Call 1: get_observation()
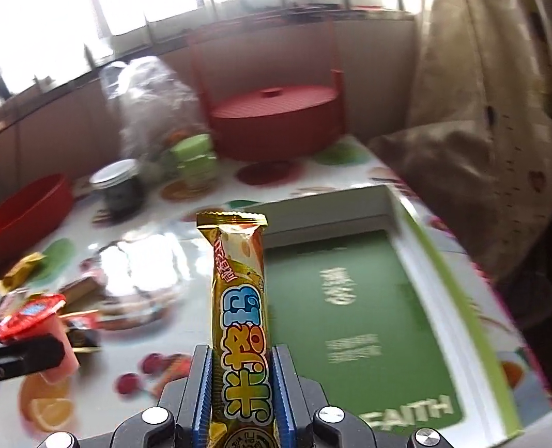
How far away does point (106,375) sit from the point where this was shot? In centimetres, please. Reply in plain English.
Point (106,375) has a depth from the camera of 20.3 centimeters.
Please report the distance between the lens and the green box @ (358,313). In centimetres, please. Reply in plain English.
In this image, the depth of the green box @ (358,313) is roughly 22.1 centimeters.
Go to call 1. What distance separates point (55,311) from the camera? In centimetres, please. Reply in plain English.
As far as I can tell, point (55,311) is 12.6 centimeters from the camera.
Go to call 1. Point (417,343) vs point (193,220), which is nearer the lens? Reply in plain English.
Between point (417,343) and point (193,220), the one more in the foreground is point (417,343).
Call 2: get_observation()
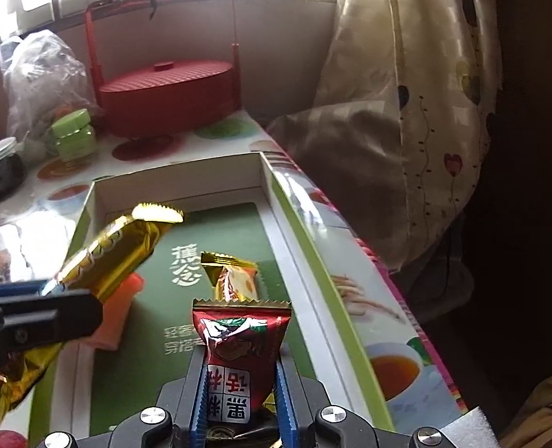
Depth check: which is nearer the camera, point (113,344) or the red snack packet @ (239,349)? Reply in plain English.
Out of point (113,344) and the red snack packet @ (239,349), closest to the camera is the red snack packet @ (239,349).
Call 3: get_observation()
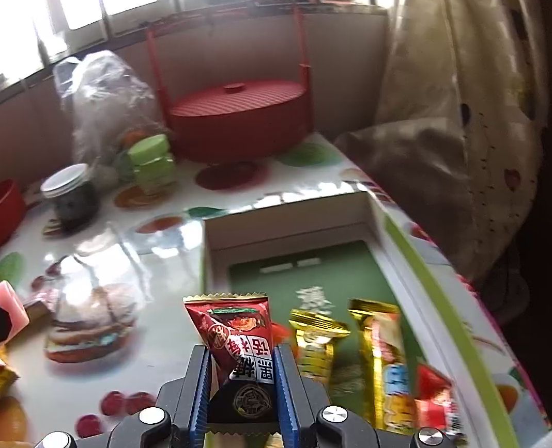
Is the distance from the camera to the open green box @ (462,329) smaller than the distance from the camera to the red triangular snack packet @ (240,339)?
No
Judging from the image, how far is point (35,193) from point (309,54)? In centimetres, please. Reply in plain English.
The distance of point (35,193) from point (309,54) is about 60.9 centimeters.
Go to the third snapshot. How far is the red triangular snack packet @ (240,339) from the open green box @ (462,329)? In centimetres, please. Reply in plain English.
The open green box @ (462,329) lies at a distance from the red triangular snack packet @ (240,339) of about 12.9 centimeters.
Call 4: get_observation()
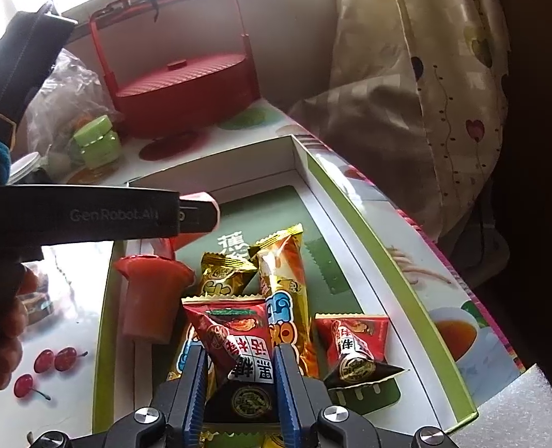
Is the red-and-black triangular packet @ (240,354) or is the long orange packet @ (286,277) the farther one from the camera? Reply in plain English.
Of the red-and-black triangular packet @ (240,354) and the long orange packet @ (286,277), the more remote from the camera is the long orange packet.
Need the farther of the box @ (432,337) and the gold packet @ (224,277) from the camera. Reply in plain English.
Ranking the box @ (432,337) and the gold packet @ (224,277) by depth, the farther comes out as the gold packet.
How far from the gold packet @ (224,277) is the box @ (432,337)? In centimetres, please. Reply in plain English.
The gold packet @ (224,277) lies at a distance from the box @ (432,337) of about 11.0 centimeters.
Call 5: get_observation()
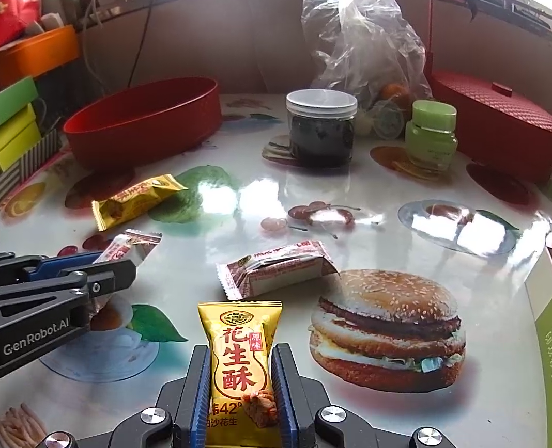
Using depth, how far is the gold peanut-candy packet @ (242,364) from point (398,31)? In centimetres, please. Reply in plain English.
The vector from the gold peanut-candy packet @ (242,364) to point (398,31) has a length of 40.5 centimeters.
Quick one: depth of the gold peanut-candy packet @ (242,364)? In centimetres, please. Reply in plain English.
The camera is separated from the gold peanut-candy packet @ (242,364) by 10.7 centimeters.
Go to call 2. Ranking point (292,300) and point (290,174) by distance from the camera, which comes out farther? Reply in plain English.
Of point (292,300) and point (290,174), the camera is farther from point (290,174).
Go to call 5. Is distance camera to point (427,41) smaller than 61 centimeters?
Yes
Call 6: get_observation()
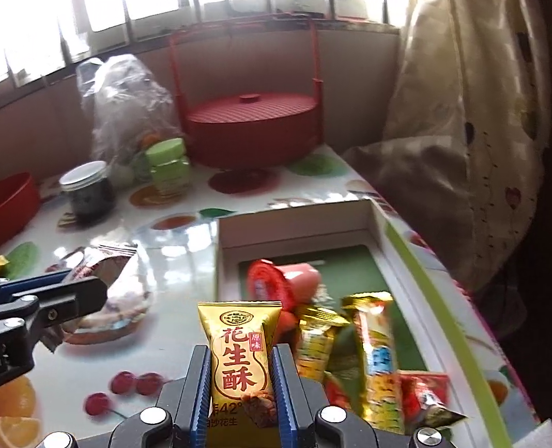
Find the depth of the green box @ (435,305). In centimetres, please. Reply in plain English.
From the lens, the green box @ (435,305) is about 19.0 centimeters away.
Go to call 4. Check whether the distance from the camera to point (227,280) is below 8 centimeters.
No
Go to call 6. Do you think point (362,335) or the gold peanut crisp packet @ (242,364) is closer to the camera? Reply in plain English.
For point (362,335) versus the gold peanut crisp packet @ (242,364), closer to the camera is the gold peanut crisp packet @ (242,364).
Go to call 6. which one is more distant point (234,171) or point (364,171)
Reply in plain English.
Of point (234,171) and point (364,171), the more remote from the camera is point (364,171).
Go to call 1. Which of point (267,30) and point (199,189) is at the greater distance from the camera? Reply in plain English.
Between point (267,30) and point (199,189), the object deeper in the scene is point (267,30).
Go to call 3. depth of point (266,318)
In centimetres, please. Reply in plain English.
The distance between the lens and point (266,318) is 12.4 centimeters.
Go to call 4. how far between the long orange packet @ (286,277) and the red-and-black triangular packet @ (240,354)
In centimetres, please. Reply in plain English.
The vector from the long orange packet @ (286,277) to the red-and-black triangular packet @ (240,354) has a length of 5.9 centimeters.
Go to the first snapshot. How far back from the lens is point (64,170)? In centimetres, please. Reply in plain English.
The photo places point (64,170) at a depth of 62.7 centimeters.
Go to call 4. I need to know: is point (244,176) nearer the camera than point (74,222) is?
No
